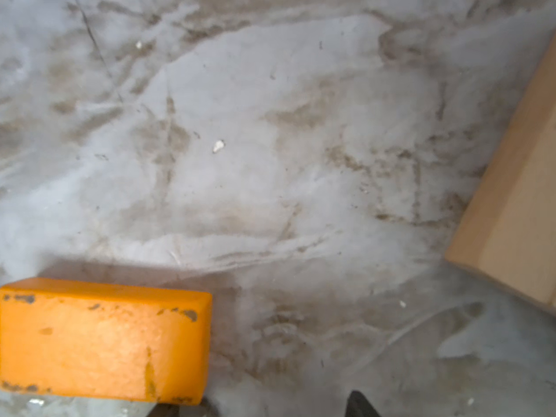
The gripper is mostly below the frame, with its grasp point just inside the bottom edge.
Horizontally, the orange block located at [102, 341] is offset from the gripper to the left.
